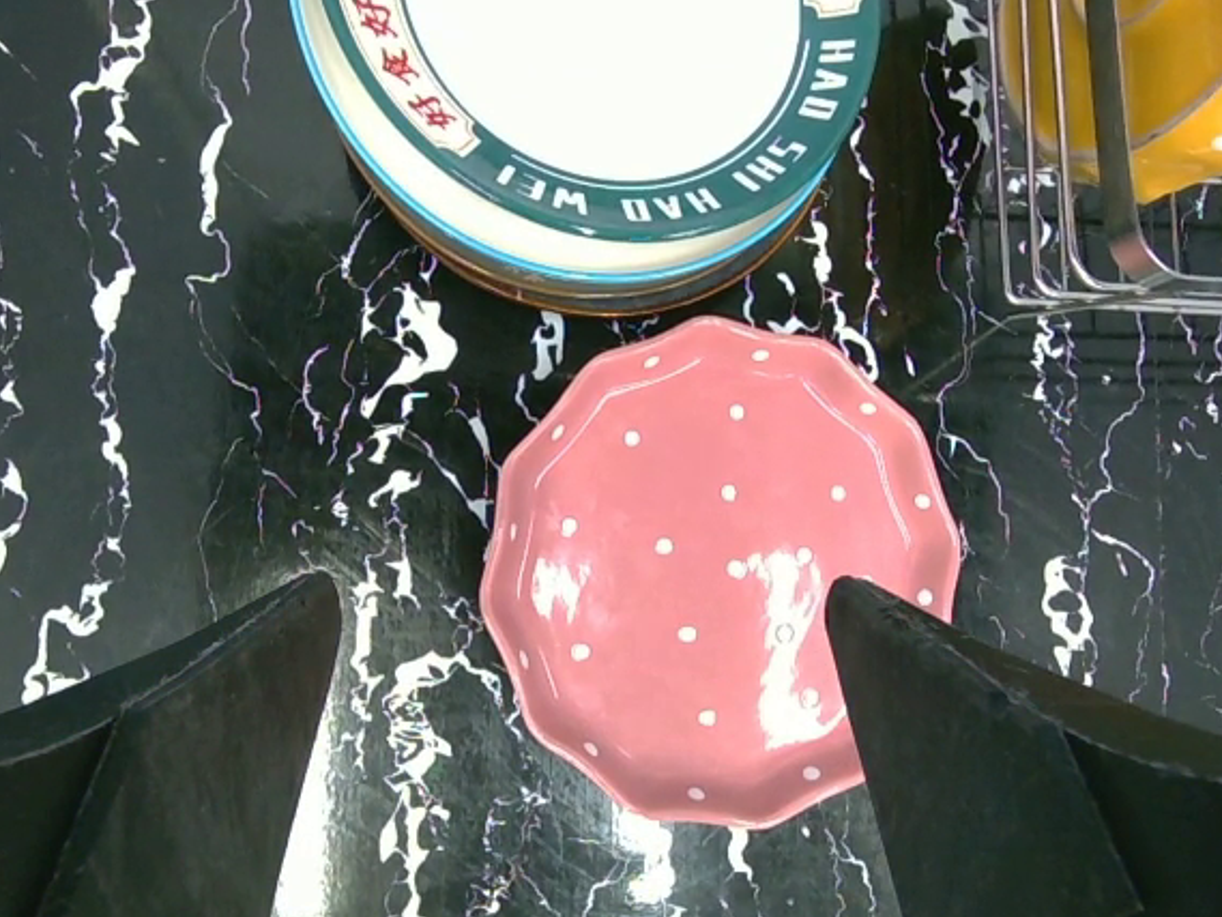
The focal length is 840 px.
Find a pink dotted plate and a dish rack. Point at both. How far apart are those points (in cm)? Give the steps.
Pink dotted plate: pixel (718, 471), depth ~ 34.0 cm
Dish rack: pixel (1201, 252), depth ~ 41.5 cm
Difference in the image plane ~ 27.7 cm
Depth difference = 41.5 - 34.0 = 7.5 cm
Straight-line distance = sqrt(difference in the image plane**2 + depth difference**2) = sqrt(27.7**2 + 7.5**2) = 28.7 cm
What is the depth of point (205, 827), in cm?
9.5
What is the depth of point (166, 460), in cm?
33.4
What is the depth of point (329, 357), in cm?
34.7
